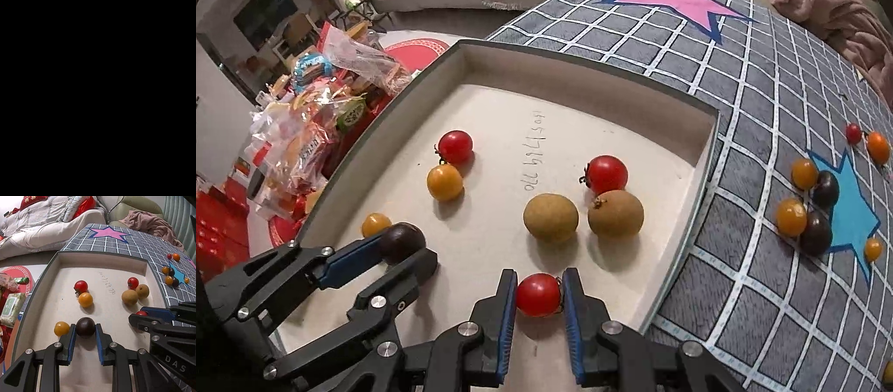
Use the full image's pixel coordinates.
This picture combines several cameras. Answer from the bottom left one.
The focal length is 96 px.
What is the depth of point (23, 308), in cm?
14.8
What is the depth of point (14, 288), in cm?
41.2
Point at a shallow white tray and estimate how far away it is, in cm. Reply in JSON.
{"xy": [100, 255], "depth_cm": 18.4}
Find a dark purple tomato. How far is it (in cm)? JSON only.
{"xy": [85, 327], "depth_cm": 10.5}
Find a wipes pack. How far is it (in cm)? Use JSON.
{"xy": [12, 307], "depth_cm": 30.6}
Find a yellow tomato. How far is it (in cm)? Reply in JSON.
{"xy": [62, 328], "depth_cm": 11.2}
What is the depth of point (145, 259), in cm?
16.8
